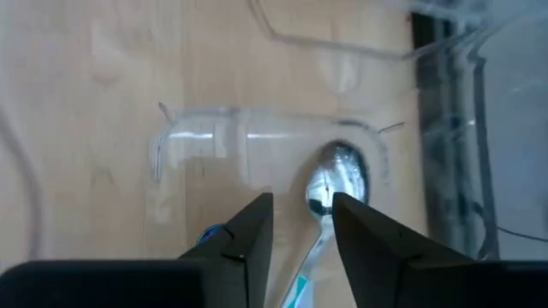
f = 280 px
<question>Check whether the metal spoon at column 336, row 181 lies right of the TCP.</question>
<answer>Yes</answer>
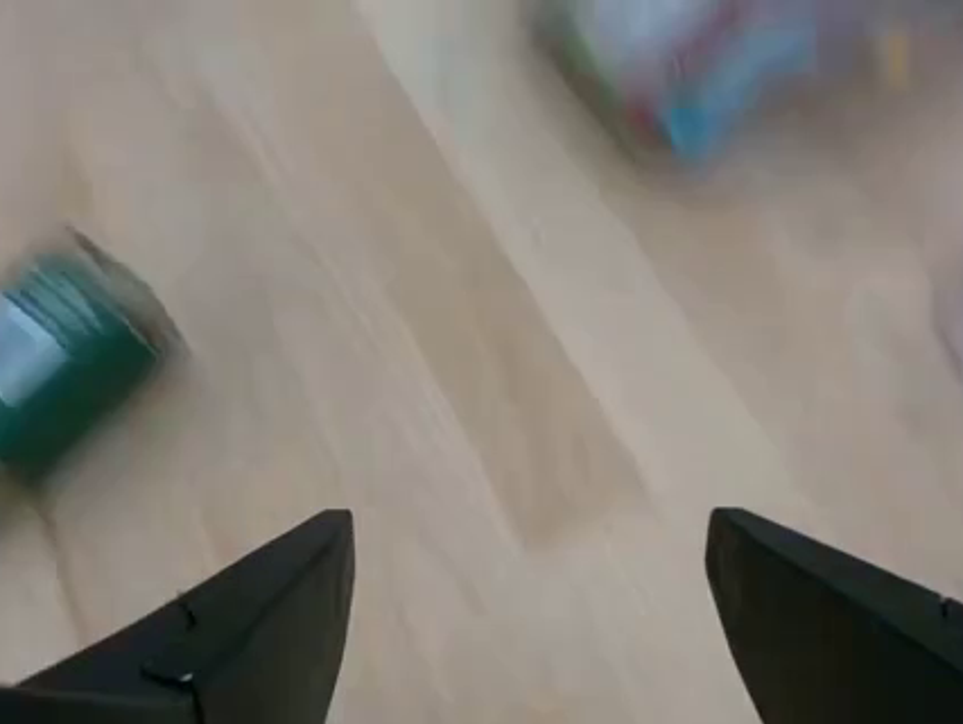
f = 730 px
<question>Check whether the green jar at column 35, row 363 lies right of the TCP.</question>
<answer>No</answer>
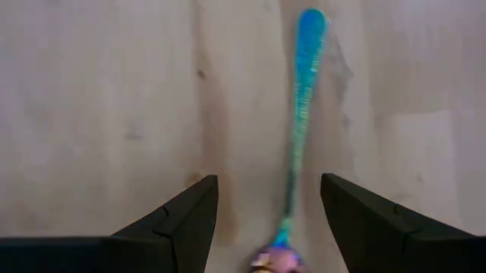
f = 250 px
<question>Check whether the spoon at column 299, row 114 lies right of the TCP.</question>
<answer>Yes</answer>
